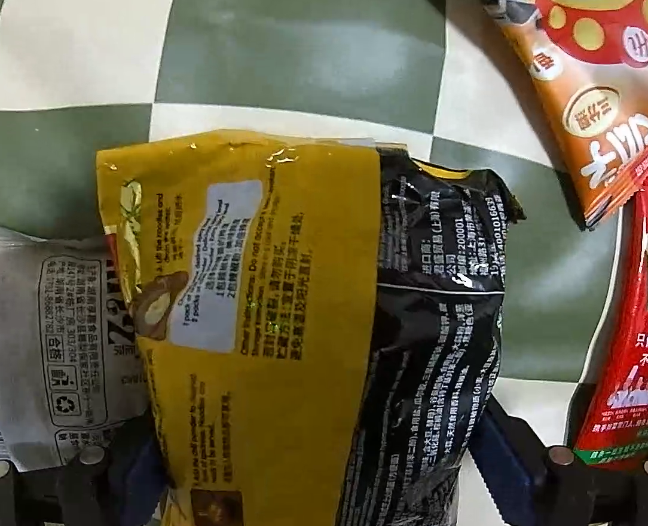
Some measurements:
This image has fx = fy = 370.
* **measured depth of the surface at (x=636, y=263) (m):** 0.103
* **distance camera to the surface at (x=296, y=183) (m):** 0.079
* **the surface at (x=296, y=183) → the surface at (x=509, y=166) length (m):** 0.071
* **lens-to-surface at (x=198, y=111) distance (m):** 0.094
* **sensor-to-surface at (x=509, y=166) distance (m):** 0.105
